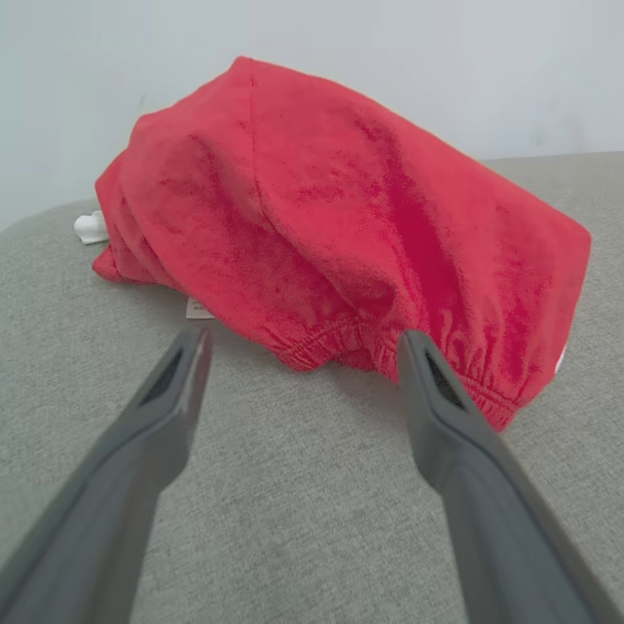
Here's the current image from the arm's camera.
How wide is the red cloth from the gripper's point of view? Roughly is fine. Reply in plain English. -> About 11 centimeters.
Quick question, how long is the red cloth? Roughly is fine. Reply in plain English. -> I make the red cloth about 20 centimeters.
